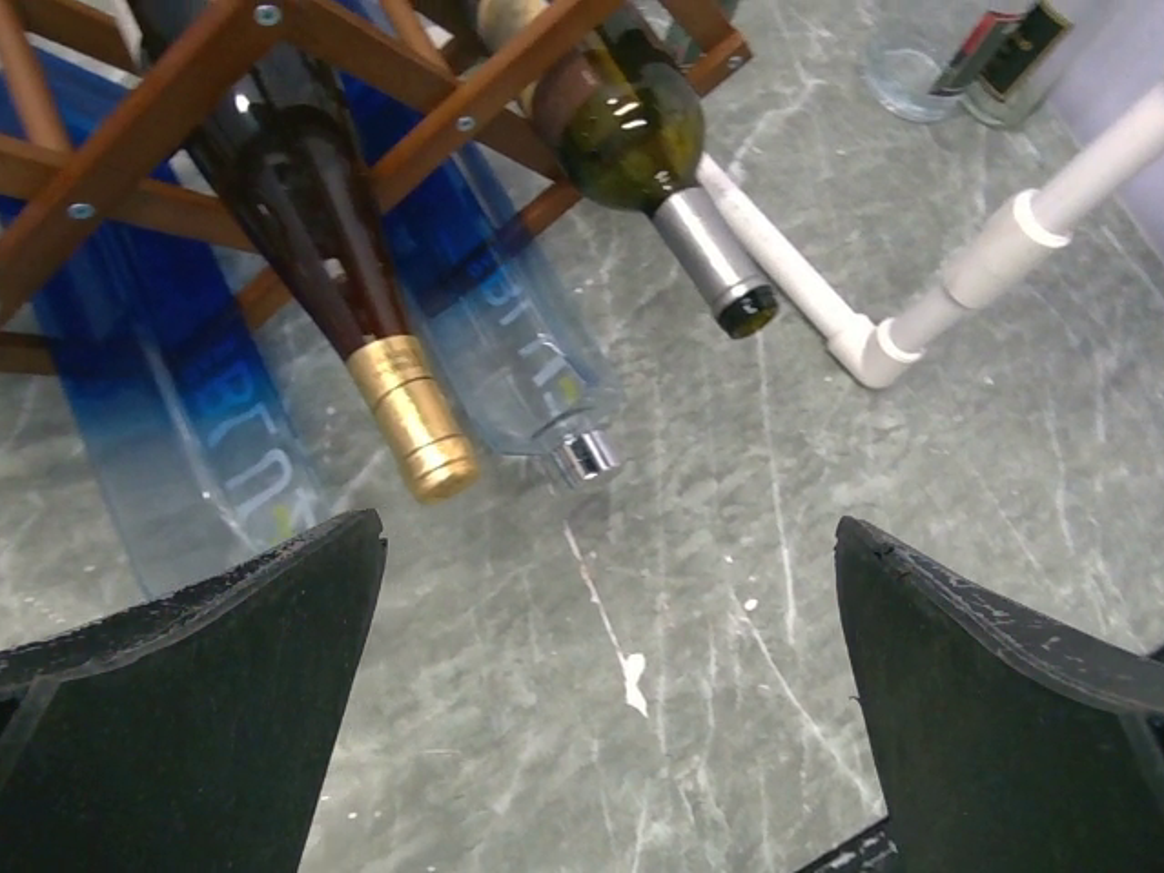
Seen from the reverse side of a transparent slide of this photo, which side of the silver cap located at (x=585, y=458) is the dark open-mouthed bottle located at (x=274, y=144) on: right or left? right
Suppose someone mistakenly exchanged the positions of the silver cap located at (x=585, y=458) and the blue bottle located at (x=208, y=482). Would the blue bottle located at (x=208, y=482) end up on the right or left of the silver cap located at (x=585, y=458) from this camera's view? right
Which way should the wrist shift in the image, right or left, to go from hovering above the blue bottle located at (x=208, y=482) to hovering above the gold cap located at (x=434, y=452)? right
